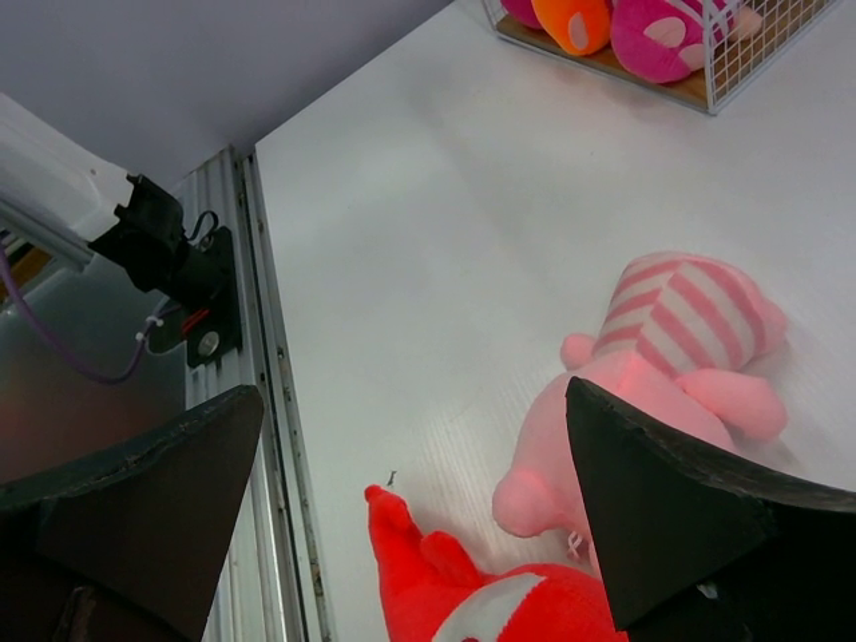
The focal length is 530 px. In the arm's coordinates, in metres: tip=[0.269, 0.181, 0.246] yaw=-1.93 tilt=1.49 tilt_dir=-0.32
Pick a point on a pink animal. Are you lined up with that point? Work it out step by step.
Pink animal: pixel (690, 320)
Going straight down, the gripper lands at: (556, 530)
Error right in the image ~ 0.092 m
Error up in the image ~ 0.093 m
Image right, in the arm's axes = (cos(yaw), sin(yaw)) = (cos(-1.93), sin(-1.93)) = (-0.352, -0.936)
Image up, in the arm's axes = (-sin(yaw), cos(yaw)) = (0.936, -0.352)
Move = error right * image right + error up * image up = 0.092 * (-0.352, -0.936) + 0.093 * (0.936, -0.352) = (0.055, -0.119) m
Goal = tip + move = (0.269, 0.181) + (0.055, -0.119) = (0.324, 0.062) m
Distance to move = sqrt(0.055**2 + (-0.119)**2) = 0.131 m
Lined up (within 0.02 m)? 0.131 >= 0.02, so no
